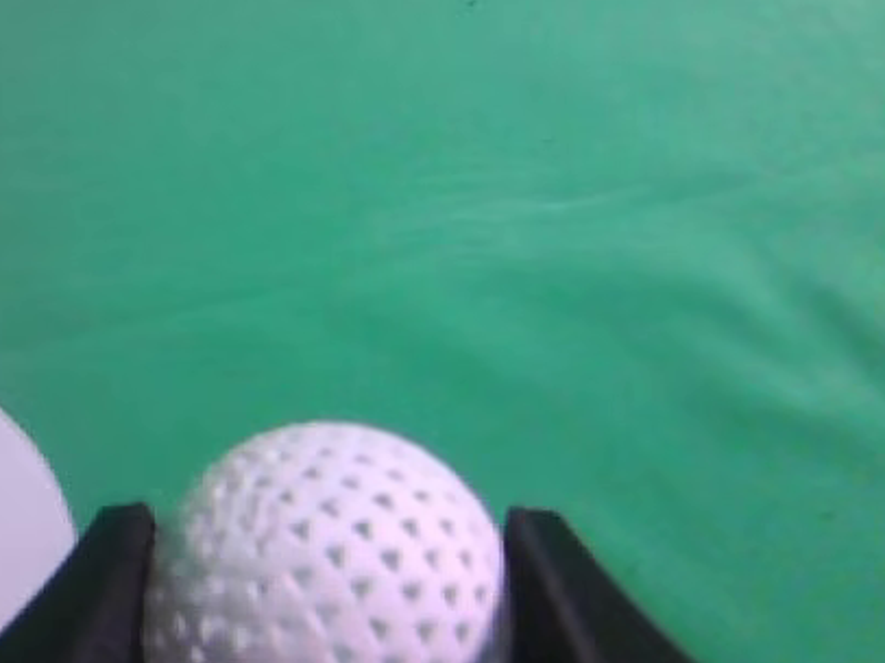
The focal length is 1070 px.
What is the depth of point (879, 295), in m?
0.30
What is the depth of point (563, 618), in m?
0.09
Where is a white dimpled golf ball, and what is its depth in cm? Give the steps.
Position in the image: (328, 631)
Endpoints: (147, 618), (506, 618)
Apparent size = 506 − 147 = 359 px
Actual size ≈ 3.4 cm
Depth = focal length × actual size / apparent size = 1070 × 3.4 / 359 = 10.1 cm
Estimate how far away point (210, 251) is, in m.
0.28
